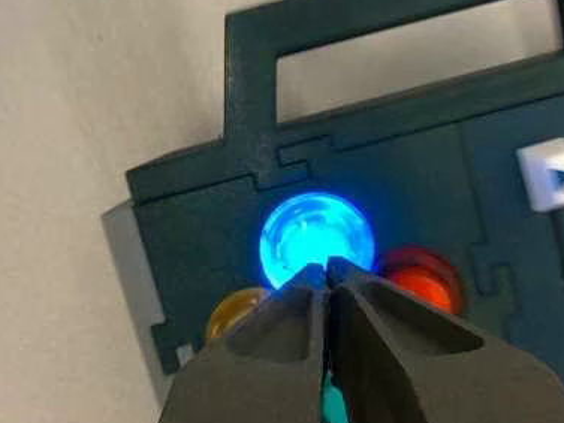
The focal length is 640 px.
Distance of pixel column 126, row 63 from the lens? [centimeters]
Roughly 27.1 cm.
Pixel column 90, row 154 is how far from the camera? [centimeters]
I'd say 27.8 cm.
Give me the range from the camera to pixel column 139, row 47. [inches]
It's roughly 10.6 in from the lens.
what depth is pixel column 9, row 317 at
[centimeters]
Approximately 29.1 cm.
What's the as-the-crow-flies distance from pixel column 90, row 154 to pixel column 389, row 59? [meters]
About 0.137 m.
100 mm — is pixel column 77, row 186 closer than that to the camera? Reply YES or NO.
NO
